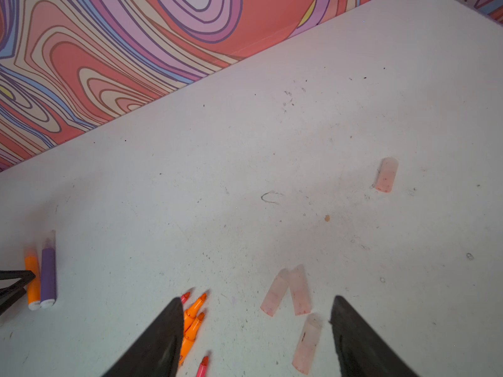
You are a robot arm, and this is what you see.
If this photo were flipped vertically, would the orange pen located at [191, 333] appear on the left or right side of the gripper?
A. left B. right
-> A
If the whole purple pen located at [49, 254] and the orange pen located at [191, 333] were accidentally swapped, on which side of the whole purple pen located at [49, 254] would the orange pen located at [191, 333] then be, left or right?
A. left B. right
-> A
Which of the whole purple pen located at [49, 254] or the orange pen located at [191, 333] leaves more empty space between itself and the bottom of the image?
A. the orange pen B. the whole purple pen
-> B
To lose sight of the whole purple pen located at [49, 254] as quickly as possible by panning, which way should the camera go, right or left?
A. left B. right
-> B
